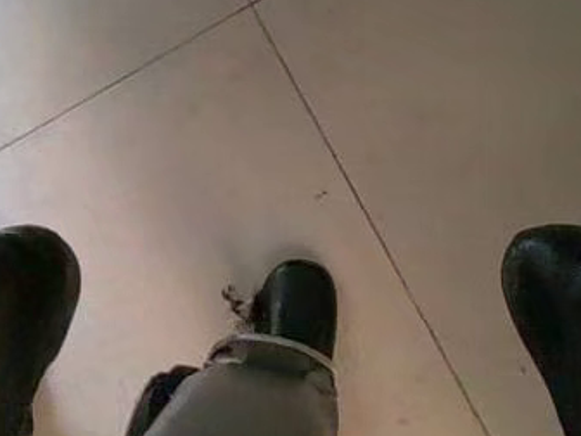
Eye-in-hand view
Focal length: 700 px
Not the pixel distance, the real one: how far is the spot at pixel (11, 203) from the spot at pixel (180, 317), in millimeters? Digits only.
194
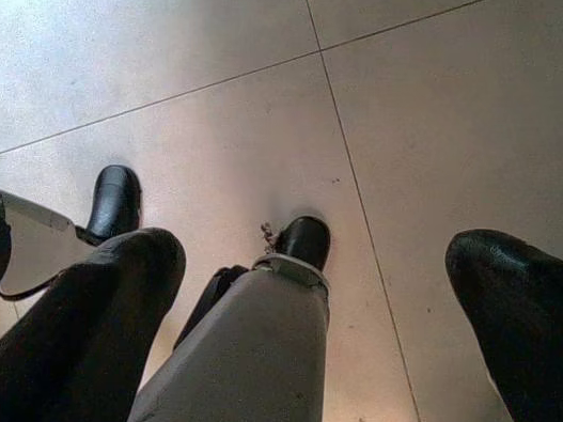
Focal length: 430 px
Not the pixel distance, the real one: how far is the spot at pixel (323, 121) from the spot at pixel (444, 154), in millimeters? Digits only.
177
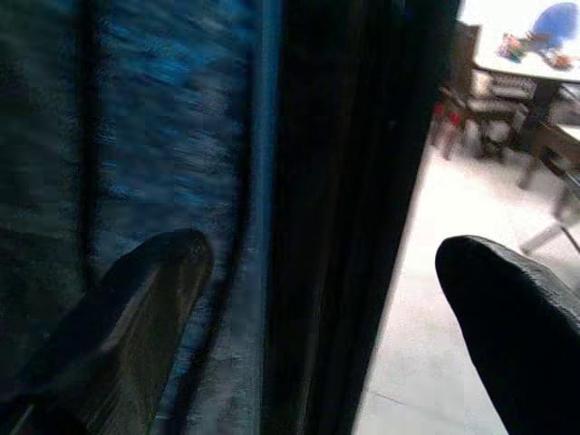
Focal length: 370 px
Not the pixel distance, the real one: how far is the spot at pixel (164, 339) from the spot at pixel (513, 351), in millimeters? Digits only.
70
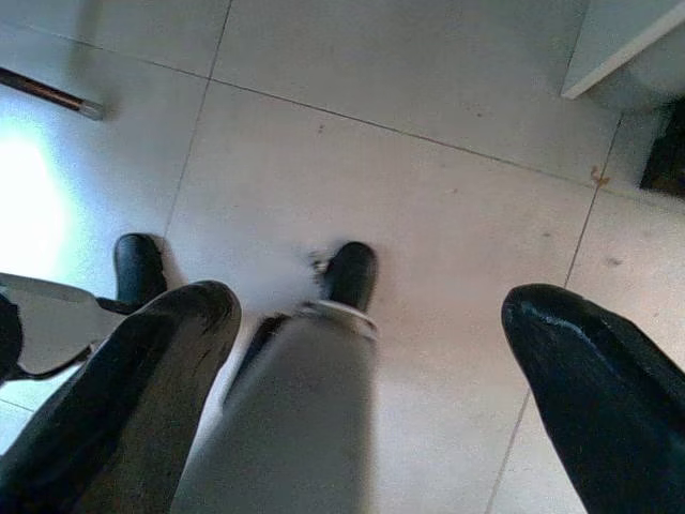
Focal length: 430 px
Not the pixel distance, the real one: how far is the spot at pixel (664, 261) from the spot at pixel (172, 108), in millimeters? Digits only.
733
